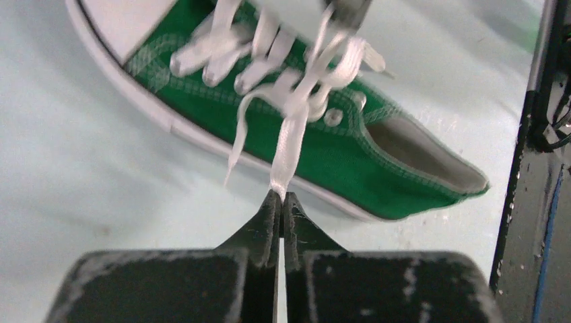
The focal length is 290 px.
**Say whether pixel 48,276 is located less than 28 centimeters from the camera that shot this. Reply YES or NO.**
YES

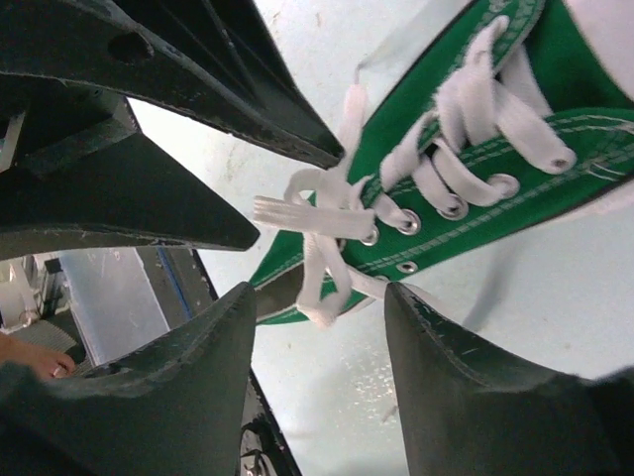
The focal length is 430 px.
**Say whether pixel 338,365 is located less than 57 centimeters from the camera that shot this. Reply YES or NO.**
YES

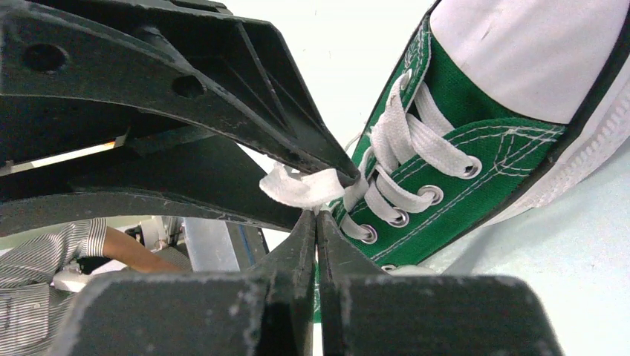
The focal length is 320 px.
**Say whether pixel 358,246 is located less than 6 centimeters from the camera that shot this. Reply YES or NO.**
NO

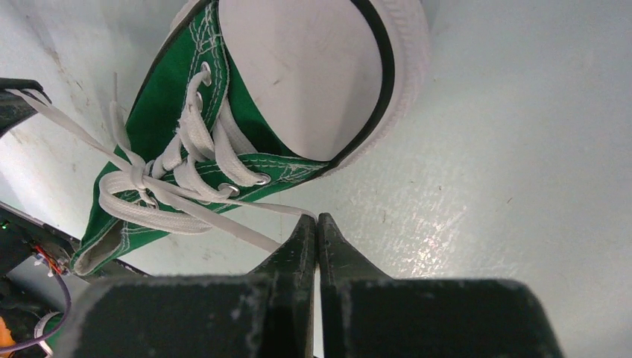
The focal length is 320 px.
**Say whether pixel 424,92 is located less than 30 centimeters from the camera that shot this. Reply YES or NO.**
YES

